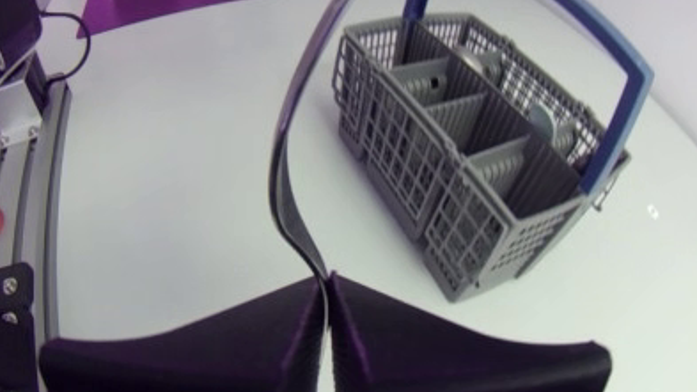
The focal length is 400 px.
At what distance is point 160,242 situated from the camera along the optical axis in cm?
31.3

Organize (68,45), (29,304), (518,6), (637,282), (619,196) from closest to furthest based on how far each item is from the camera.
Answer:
(29,304) < (637,282) < (619,196) < (68,45) < (518,6)

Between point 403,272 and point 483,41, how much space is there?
248 mm

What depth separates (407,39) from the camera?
355mm

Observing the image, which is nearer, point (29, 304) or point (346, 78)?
point (29, 304)

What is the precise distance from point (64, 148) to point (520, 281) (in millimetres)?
479

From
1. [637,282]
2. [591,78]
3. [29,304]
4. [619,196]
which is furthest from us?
[591,78]

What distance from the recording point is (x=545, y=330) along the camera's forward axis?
0.294 m

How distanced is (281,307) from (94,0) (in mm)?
796

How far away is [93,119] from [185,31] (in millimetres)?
208

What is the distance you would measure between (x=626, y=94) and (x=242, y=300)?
0.956 ft

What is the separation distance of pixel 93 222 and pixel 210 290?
0.136m

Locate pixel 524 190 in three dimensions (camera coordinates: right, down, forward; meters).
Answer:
(0.132, -0.003, 0.284)

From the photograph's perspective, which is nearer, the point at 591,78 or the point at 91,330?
the point at 91,330

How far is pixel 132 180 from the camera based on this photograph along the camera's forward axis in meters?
0.348

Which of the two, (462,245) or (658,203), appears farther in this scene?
(658,203)

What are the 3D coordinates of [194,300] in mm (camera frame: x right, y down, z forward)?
(-117, 81, 285)

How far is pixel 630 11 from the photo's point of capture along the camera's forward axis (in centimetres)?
54.8

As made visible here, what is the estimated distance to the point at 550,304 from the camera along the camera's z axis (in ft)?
1.014

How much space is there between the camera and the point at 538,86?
321 mm

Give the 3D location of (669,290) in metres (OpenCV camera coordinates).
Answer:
(0.344, 0.105, 0.322)

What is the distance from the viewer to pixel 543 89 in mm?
316

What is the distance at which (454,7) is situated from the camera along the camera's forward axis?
64.2 centimetres
